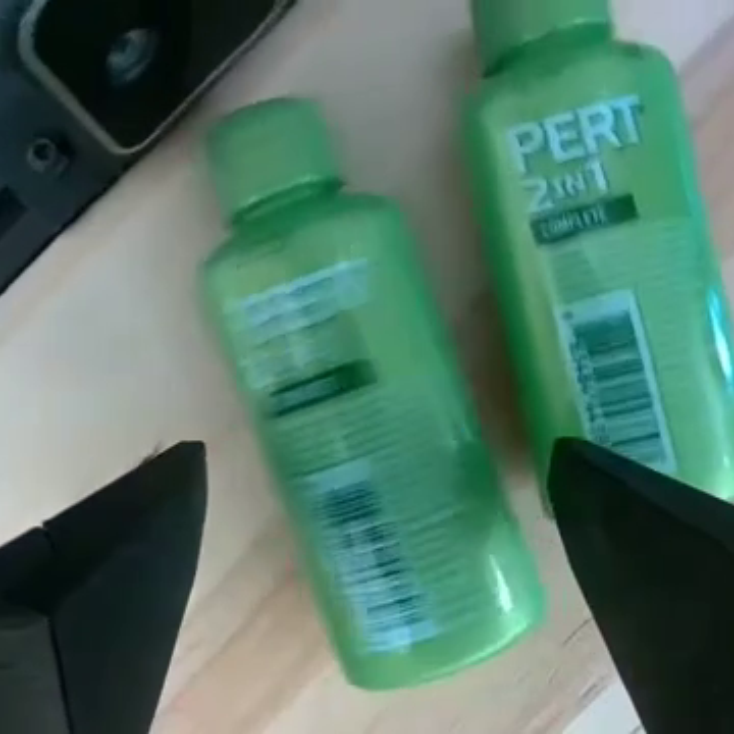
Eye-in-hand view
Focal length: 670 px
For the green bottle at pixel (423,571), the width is 3.3cm.
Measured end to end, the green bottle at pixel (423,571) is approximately 9.7cm.
